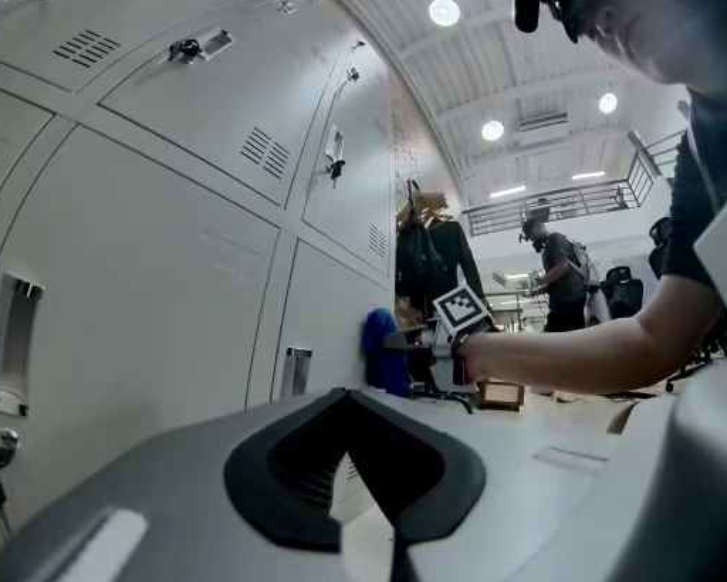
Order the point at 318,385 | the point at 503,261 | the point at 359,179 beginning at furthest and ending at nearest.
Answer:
the point at 503,261 > the point at 359,179 > the point at 318,385

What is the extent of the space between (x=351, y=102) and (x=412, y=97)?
416.4cm

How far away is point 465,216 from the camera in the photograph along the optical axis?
13.801 feet

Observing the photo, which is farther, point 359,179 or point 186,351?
point 359,179

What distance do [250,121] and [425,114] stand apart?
4729 millimetres

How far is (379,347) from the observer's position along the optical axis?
378 millimetres

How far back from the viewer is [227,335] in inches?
7.51

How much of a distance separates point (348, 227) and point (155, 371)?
350 mm

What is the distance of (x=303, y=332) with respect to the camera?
274 millimetres

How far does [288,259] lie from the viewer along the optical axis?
0.27 meters

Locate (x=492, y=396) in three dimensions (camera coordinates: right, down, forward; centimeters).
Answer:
(90.2, 73.2, 130.2)

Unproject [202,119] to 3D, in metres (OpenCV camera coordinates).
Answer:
(-0.187, -0.205, 0.172)

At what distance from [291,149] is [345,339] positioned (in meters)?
0.32

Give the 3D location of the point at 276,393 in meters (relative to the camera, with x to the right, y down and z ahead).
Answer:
(-0.102, 0.123, 0.226)

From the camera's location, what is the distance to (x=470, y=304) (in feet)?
1.03

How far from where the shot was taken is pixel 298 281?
0.28 meters

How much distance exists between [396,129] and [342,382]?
2882mm

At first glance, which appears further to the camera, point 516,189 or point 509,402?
point 516,189

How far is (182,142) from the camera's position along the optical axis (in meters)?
0.15

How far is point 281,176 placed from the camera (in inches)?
10.58

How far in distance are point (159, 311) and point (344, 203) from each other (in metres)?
0.34

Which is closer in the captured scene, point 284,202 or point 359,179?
point 284,202

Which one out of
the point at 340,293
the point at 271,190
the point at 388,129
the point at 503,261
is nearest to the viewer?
the point at 271,190
